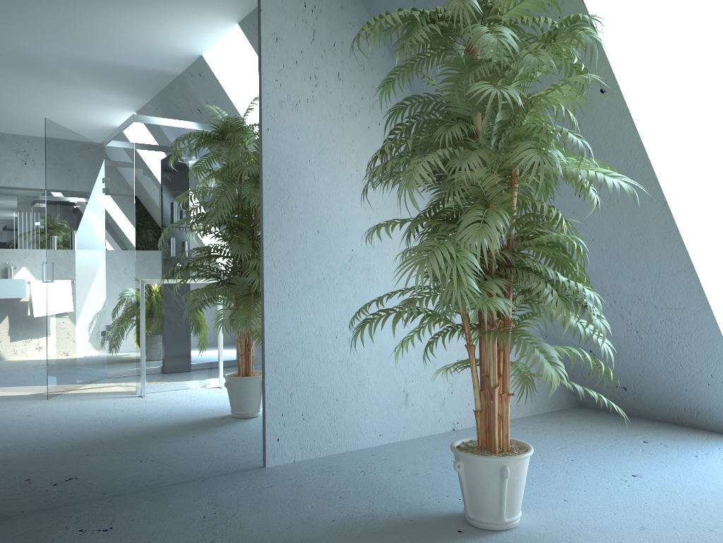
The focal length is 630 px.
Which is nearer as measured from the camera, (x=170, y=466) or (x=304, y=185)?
(x=170, y=466)

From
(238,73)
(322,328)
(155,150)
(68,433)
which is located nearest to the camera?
(68,433)

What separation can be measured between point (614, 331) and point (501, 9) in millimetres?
2001

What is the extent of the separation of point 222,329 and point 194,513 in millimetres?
781

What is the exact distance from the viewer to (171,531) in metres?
2.13

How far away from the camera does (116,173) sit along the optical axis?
8.25 ft

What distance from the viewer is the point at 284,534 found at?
2.10 m

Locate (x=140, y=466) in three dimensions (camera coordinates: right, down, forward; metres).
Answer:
(-0.90, 0.79, 2.55)

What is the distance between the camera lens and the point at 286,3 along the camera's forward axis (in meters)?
2.94

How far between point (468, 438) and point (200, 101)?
5.85 ft

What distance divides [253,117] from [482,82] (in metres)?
1.35

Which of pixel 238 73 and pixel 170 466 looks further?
pixel 238 73

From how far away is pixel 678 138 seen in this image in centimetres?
275

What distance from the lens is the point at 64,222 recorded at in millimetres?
2405

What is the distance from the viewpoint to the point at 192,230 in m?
2.69

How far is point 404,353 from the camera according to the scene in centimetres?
330

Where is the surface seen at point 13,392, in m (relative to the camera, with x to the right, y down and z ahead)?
(-1.28, 0.44, 2.30)

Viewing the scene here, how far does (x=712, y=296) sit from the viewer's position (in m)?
2.89

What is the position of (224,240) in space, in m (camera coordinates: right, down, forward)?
(-0.61, -0.14, 2.76)

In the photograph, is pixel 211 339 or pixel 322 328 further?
pixel 322 328

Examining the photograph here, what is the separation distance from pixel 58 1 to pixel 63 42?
0.50 feet

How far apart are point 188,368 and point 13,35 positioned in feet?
4.72

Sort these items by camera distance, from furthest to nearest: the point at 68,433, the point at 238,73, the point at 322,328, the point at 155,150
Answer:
the point at 322,328, the point at 238,73, the point at 155,150, the point at 68,433
